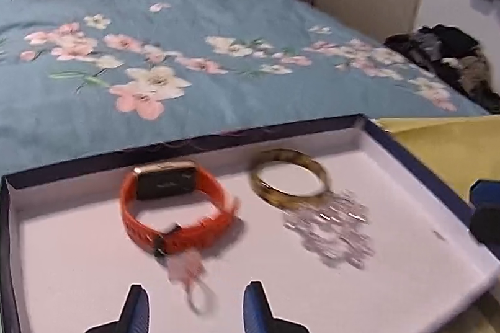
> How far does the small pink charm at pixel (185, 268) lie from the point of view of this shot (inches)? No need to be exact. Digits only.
8
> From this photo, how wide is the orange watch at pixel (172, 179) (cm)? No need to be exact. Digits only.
7
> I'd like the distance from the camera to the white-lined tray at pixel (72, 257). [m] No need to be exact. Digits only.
0.21
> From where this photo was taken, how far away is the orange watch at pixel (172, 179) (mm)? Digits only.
249
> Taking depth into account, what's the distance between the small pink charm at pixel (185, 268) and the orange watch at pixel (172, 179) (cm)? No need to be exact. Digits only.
7
